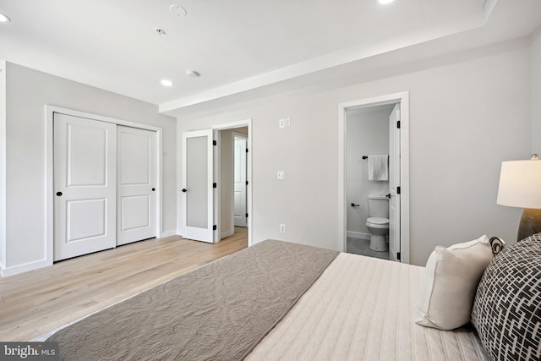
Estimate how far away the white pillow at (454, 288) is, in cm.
85.0
